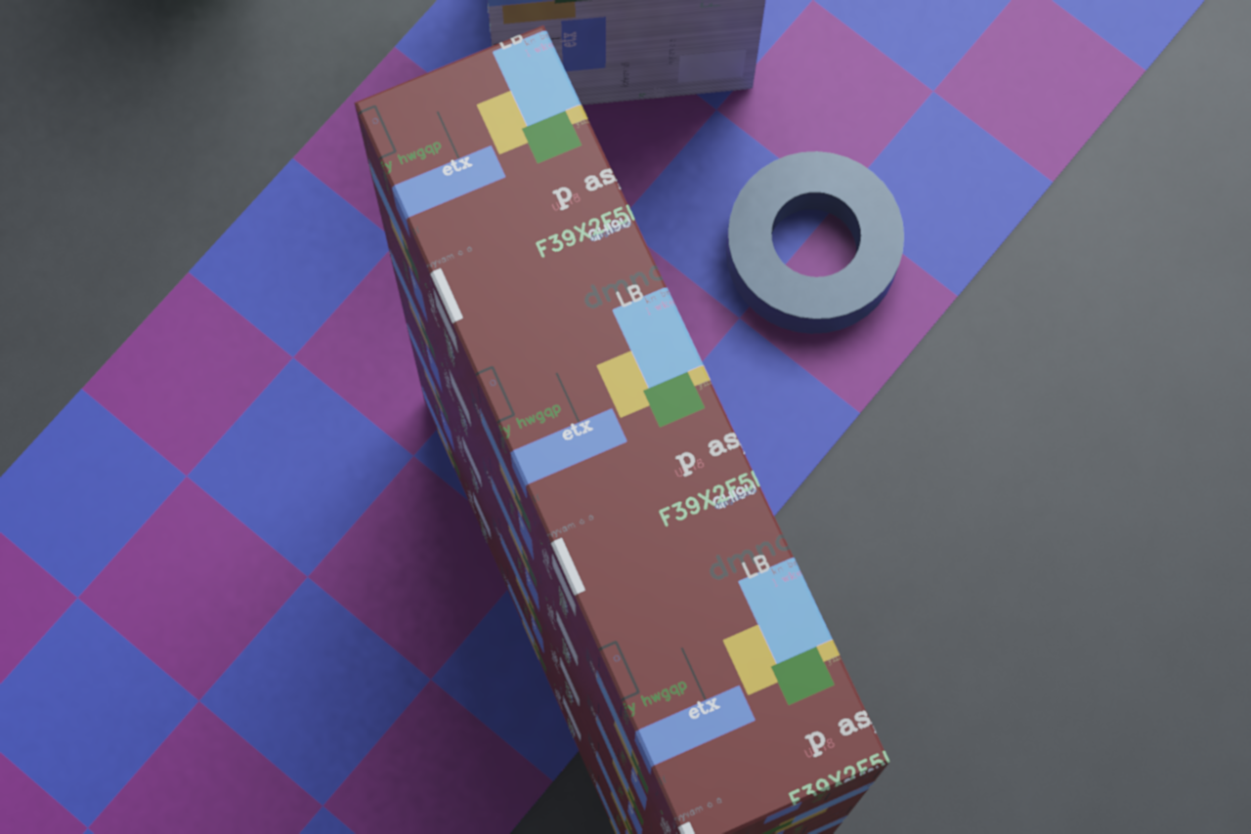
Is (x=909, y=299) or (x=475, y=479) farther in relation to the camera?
(x=909, y=299)

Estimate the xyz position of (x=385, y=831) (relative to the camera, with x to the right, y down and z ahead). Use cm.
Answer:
(-8.2, 14.2, 92.4)

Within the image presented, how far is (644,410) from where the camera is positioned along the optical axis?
2.177 ft

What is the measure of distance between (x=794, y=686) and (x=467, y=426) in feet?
0.56

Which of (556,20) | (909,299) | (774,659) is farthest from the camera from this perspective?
(909,299)

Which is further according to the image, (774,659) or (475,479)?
(475,479)

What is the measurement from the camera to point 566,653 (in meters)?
0.78

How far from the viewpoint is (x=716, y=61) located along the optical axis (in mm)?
964

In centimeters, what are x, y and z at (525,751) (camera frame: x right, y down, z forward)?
(-3.4, 11.5, 93.1)

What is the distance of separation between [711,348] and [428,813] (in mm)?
193

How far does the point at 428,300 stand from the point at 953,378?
300mm

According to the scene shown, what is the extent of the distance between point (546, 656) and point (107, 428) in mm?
191

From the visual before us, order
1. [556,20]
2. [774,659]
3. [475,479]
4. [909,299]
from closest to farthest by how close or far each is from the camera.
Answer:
[774,659] → [475,479] → [556,20] → [909,299]

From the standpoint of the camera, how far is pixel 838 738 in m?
0.64

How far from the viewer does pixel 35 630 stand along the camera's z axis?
3.084 feet

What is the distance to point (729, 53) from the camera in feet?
3.14

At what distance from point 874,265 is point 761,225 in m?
0.04

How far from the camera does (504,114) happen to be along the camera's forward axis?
2.241 ft

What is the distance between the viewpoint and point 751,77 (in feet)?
3.23

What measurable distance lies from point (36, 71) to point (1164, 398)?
0.43 meters

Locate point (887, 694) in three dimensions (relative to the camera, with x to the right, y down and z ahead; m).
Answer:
(0.091, 0.096, 0.939)

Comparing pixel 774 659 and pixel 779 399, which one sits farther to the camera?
pixel 779 399

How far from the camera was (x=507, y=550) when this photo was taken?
0.85 meters
